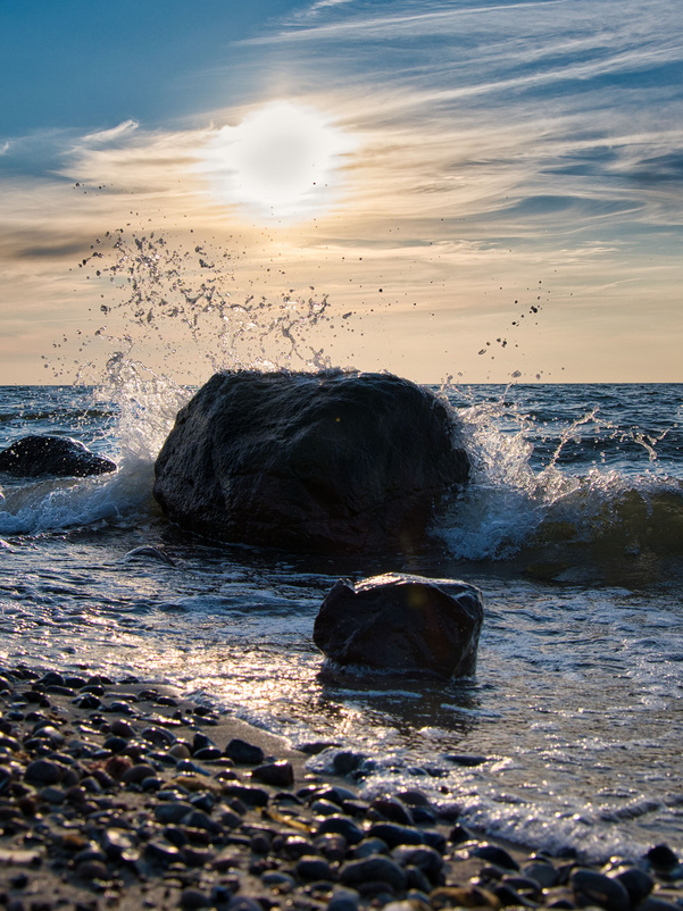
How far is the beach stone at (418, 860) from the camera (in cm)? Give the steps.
Endpoints: (391, 851), (443, 881)
Physical size: about 15.7 cm
Size in the image = sqrt((443 - 391)^2 + (881 - 851)^2) = 60 px
Focal length: about 860 px
Depth = focal length * physical size / size in the image = 860 * 15.7 / 60 = 225.0 cm
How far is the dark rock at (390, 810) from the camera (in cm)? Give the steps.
Endpoints: (371, 804), (414, 823)
Physical size: about 14.1 cm
Size in the image = sqrt((414 - 371)^2 + (823 - 804)^2) = 47 px
Depth = focal length * physical size / size in the image = 860 * 14.1 / 47 = 258.0 cm
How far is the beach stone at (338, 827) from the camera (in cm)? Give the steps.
Endpoints: (318, 822), (363, 836)
Physical size: about 13.4 cm
Size in the image = sqrt((363 - 318)^2 + (836 - 822)^2) = 47 px
Depth = focal length * physical size / size in the image = 860 * 13.4 / 47 = 245.2 cm
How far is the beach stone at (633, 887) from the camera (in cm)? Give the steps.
Endpoints: (619, 866), (642, 900)
Physical size: about 10.7 cm
Size in the image = sqrt((642 - 619)^2 + (900 - 866)^2) = 41 px
Depth = focal length * physical size / size in the image = 860 * 10.7 / 41 = 224.4 cm
